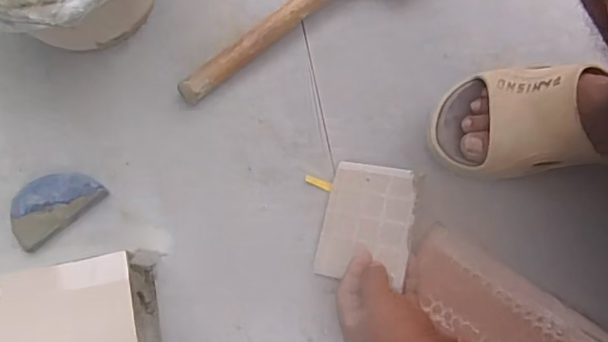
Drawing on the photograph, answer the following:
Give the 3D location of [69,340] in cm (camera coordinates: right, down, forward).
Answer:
(-18.9, 13.7, 42.3)

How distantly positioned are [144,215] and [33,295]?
0.455ft

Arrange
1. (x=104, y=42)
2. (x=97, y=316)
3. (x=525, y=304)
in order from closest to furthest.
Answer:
1. (x=97, y=316)
2. (x=525, y=304)
3. (x=104, y=42)

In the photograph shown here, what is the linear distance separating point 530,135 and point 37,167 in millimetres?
497

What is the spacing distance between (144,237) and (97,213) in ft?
0.181

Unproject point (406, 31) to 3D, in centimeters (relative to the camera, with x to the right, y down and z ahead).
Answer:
(11.4, -15.6, 58.6)

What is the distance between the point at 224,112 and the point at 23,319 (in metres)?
0.271

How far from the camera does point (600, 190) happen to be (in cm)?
54.0

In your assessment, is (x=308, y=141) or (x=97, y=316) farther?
(x=308, y=141)

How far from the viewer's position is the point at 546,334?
1.635 feet

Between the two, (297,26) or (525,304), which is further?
(297,26)

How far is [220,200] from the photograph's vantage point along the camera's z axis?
549 millimetres

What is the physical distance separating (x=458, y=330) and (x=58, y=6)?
45.5 cm

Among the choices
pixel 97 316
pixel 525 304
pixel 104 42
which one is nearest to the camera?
pixel 97 316

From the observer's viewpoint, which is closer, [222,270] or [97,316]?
[97,316]

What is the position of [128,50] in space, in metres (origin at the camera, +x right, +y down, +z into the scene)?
(-0.191, -0.132, 0.572)

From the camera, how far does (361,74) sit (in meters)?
0.570

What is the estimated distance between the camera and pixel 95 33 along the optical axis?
21.80 inches

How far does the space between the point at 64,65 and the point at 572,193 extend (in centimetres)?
55.8

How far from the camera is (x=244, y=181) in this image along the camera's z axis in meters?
0.553

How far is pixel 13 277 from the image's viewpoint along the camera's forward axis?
43.6 centimetres

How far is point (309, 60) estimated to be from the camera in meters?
0.565

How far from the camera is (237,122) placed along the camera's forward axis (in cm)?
56.4
